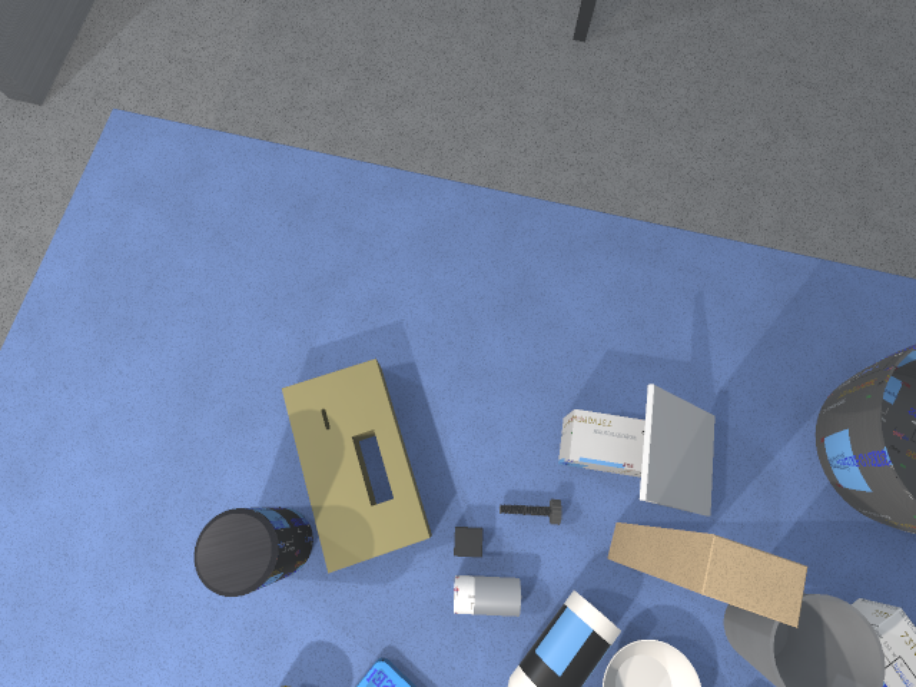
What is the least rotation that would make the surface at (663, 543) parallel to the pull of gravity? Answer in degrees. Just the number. 0
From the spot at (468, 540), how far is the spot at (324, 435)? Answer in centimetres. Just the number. 17.0
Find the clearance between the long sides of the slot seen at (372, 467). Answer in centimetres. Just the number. 2.2
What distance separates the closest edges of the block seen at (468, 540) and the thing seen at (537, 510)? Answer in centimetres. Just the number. 2.2
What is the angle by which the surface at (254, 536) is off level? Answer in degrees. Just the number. 0
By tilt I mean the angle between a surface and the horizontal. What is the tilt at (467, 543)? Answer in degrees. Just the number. 0
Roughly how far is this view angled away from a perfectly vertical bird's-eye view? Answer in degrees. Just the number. 15
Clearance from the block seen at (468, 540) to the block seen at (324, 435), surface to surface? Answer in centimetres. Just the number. 2.2
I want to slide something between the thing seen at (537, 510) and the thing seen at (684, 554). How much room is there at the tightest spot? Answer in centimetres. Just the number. 5.4
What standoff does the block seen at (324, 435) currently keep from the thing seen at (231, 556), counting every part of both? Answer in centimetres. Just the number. 1.4
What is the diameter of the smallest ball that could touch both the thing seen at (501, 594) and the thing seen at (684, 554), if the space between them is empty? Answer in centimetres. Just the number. 8.9
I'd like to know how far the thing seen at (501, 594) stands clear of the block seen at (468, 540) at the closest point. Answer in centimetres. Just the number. 1.7
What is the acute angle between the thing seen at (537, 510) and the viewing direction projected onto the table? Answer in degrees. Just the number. 87
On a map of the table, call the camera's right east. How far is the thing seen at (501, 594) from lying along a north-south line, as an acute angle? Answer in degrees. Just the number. 88
